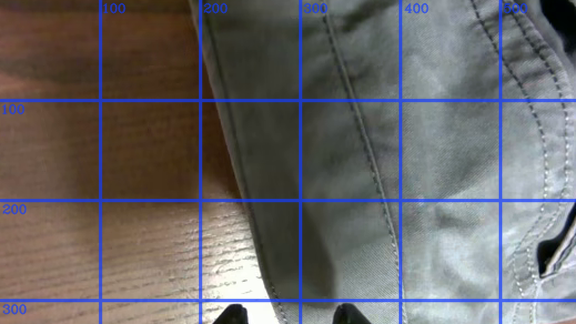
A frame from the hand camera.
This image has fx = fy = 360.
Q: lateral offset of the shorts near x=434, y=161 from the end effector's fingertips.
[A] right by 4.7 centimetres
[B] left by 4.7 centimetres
[A]
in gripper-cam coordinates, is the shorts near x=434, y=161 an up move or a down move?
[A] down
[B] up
[B]
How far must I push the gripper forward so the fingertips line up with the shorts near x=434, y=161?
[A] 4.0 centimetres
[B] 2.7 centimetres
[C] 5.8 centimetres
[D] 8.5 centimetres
[A]
